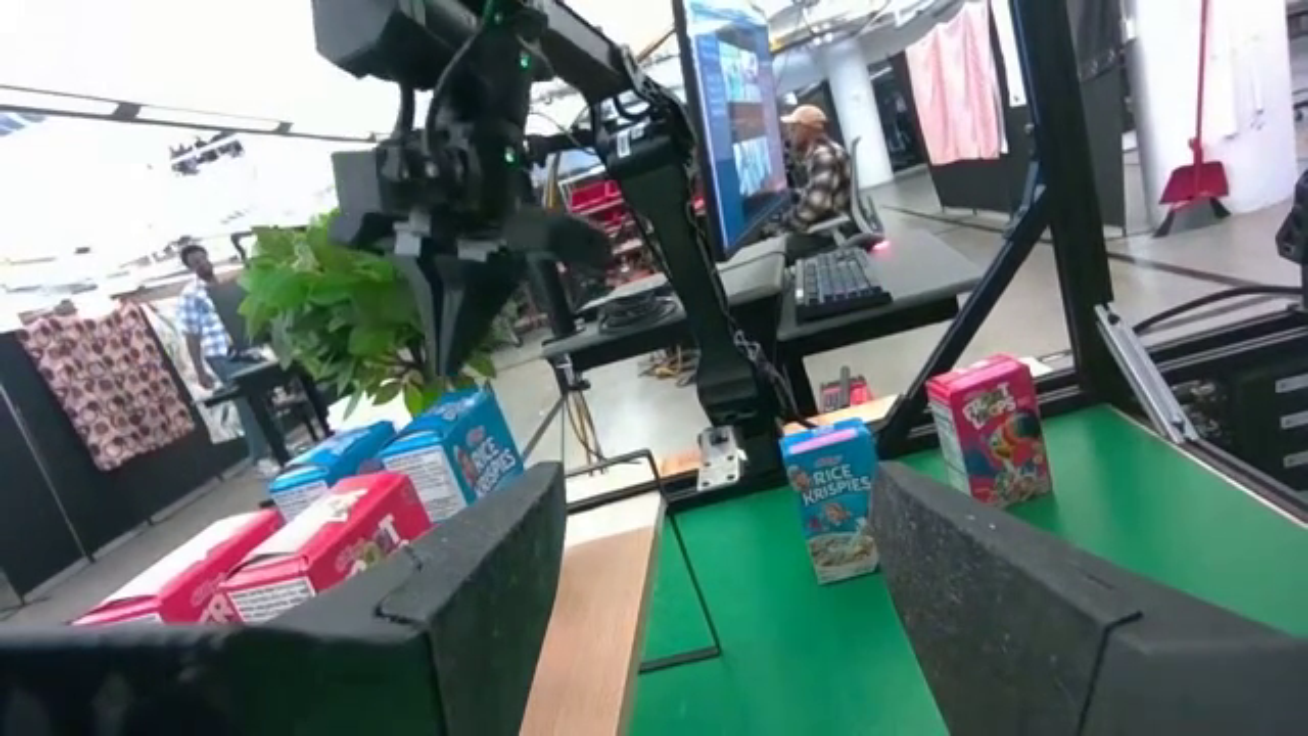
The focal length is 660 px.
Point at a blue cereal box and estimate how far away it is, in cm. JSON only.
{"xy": [828, 452], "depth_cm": 52.2}
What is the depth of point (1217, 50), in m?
3.409
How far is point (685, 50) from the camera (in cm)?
92.1
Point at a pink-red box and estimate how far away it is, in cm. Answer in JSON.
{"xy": [170, 593], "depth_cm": 25.2}
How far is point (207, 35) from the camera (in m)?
3.385
